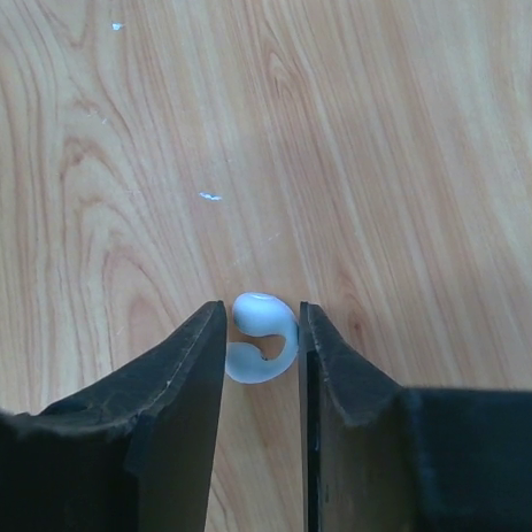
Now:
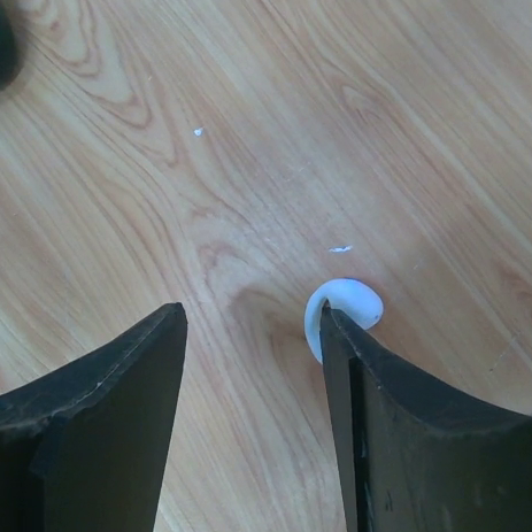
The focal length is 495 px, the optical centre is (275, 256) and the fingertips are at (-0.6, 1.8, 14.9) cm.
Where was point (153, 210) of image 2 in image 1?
[33, 79]
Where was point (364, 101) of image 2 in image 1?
[284, 74]
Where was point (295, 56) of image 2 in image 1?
[240, 4]
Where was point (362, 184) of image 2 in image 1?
[253, 146]
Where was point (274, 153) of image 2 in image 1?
[184, 83]
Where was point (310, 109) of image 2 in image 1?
[235, 59]
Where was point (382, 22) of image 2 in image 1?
[326, 14]
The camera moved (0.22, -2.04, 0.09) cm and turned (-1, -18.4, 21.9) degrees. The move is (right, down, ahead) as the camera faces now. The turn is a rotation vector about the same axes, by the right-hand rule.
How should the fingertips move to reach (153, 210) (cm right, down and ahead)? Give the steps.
In image 1: (33, 79)
Lens distortion: small
Corrected for the turn = (33, 79) rotated by (1, 18.4, -21.9) degrees = (161, 154)
Disparity in y = 154 - 210 = -56 px
Pixels from centre = 154 - 256 = -102 px
Depth = (focal length * move down - pixels from centre * move ahead) / disparity = (495 * (-2.04) - (-102) * 0.09) / (-56) = (-1009.8 - (-9.18)) / (-56) = -1000.62 / (-56) = 17.9 cm
Right of the camera = (x - centre x) * depth / focal length = (153 - 275) * 17.9 / 495 = -4.4 cm
Down from the camera = (y - centre y) * depth / focal length = (210 - 256) * 17.9 / 495 = -1.7 cm
From the fingertips = (right, down, depth) - fingertips = (-4.4, -1.7, 17.9) - (-0.6, 1.8, 14.9) = (-3.8, -3.5, 3.0) cm
Would closing now pinch that exact spot? no
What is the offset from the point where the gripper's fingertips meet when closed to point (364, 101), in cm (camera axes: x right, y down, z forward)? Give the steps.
In image 1: (284, 74)
Lens distortion: small
Corrected for the turn = (284, 74) rotated by (1, 18.4, -21.9) degrees = (370, 37)
Disparity in y = 37 - 101 = -64 px
Pixels from centre = 37 - 256 = -219 px
Depth = (focal length * move down - pixels from centre * move ahead) / disparity = (495 * (-2.04) - (-219) * 0.09) / (-64) = (-1009.8 - (-19.71)) / (-64) = -990.09 / (-64) = 15.5 cm
Right of the camera = (x - centre x) * depth / focal length = (364 - 275) * 15.5 / 495 = 2.8 cm
Down from the camera = (y - centre y) * depth / focal length = (101 - 256) * 15.5 / 495 = -4.9 cm
From the fingertips = (right, down, depth) - fingertips = (2.8, -4.9, 15.5) - (-0.6, 1.8, 14.9) = (3.4, -6.7, 0.6) cm
Would closing now pinch that exact spot? no
